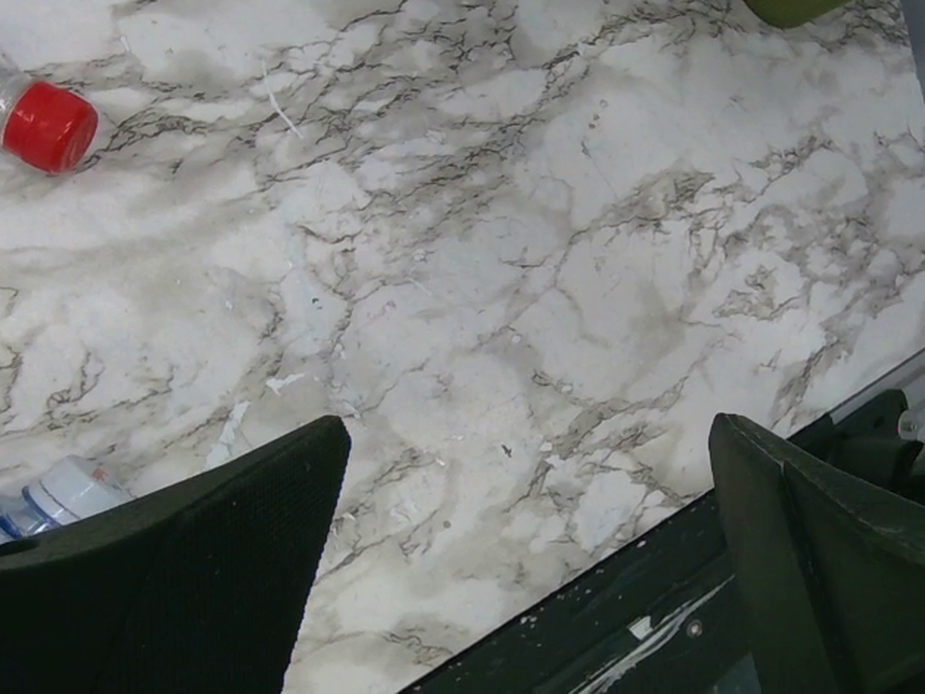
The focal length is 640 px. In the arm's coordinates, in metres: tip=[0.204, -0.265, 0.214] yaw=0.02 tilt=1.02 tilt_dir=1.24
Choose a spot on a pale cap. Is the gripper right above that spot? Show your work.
Pale cap: pixel (67, 489)
Where the gripper would land: (345, 403)
Gap right in the image ~ -0.111 m
Gap up in the image ~ -0.029 m
Image right, in the arm's axes = (cos(yaw), sin(yaw)) = (cos(0.02), sin(0.02)) = (1.000, 0.020)
Image up, in the arm's axes = (-sin(yaw), cos(yaw)) = (-0.020, 1.000)
Move = gap right * image right + gap up * image up = -0.111 * (1.000, 0.020) + (-0.029) * (-0.020, 1.000) = (-0.110, -0.031) m
Target = tip + move = (0.204, -0.265) + (-0.110, -0.031) = (0.094, -0.296) m
Length of the move = sqrt((-0.110)**2 + (-0.031)**2) = 0.114 m
Lined up (within 0.02 m)? 0.114 >= 0.02, so no
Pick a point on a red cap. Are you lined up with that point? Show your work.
Red cap: pixel (50, 127)
Where the gripper would land: (345, 403)
Gap right in the image ~ -0.118 m
Gap up in the image ~ 0.106 m
Image right, in the arm's axes = (cos(yaw), sin(yaw)) = (cos(0.02), sin(0.02)) = (1.000, 0.020)
Image up, in the arm's axes = (-sin(yaw), cos(yaw)) = (-0.020, 1.000)
Move = gap right * image right + gap up * image up = -0.118 * (1.000, 0.020) + 0.106 * (-0.020, 1.000) = (-0.120, 0.104) m
Target = tip + move = (0.204, -0.265) + (-0.120, 0.104) = (0.084, -0.161) m
Length of the move = sqrt((-0.120)**2 + 0.104**2) = 0.159 m
Lined up (within 0.02 m)? 0.159 >= 0.02, so no
